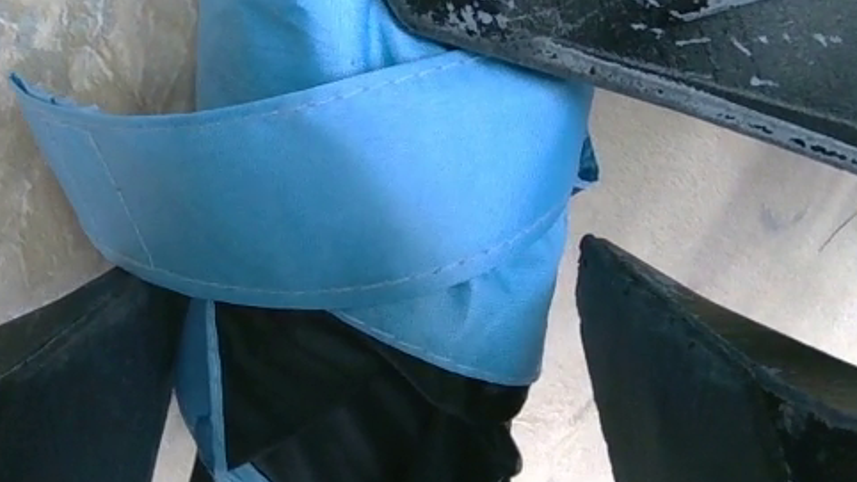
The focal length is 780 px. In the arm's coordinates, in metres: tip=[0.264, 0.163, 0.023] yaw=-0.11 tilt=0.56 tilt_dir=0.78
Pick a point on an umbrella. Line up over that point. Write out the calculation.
Umbrella: pixel (336, 203)
Going straight down, the gripper lands at: (376, 296)
Error right in the image ≈ -0.016 m
Error up in the image ≈ 0.035 m
Image right, in the arm's axes = (cos(yaw), sin(yaw)) = (cos(-0.11), sin(-0.11)) = (0.994, -0.110)
Image up, in the arm's axes = (-sin(yaw), cos(yaw)) = (0.110, 0.994)
Move = error right · image right + error up · image up = -0.016 · (0.994, -0.110) + 0.035 · (0.110, 0.994) = (-0.012, 0.037) m
New position = tip + move = (0.264, 0.163) + (-0.012, 0.037) = (0.252, 0.200) m
Distance to move = √((-0.012)² + 0.037²) = 0.039 m
Already lined up (within 0.02 m)? 0.039 ≥ 0.02, so no
